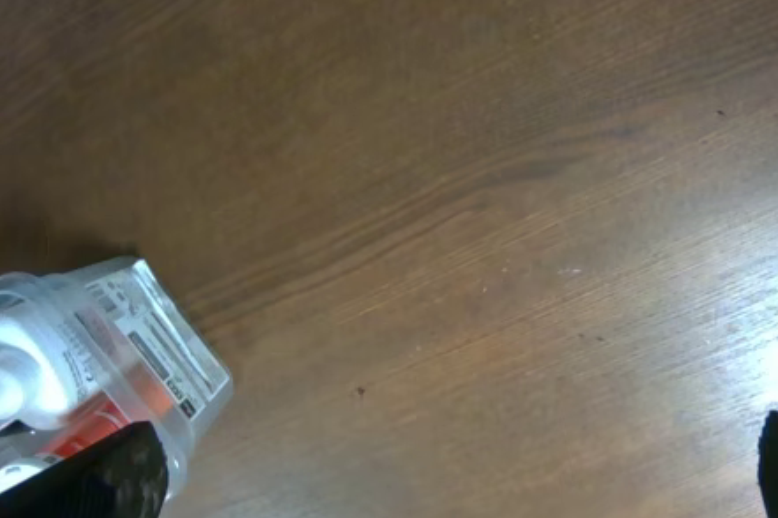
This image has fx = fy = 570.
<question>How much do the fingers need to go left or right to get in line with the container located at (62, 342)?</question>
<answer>Maybe 17.5cm left.</answer>
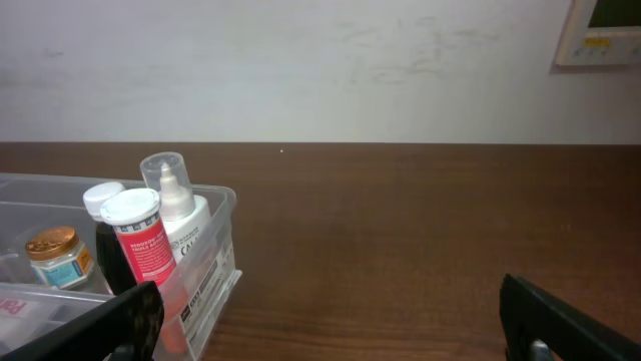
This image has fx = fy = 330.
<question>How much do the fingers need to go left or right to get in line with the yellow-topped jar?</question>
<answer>Maybe 24.4cm left.</answer>
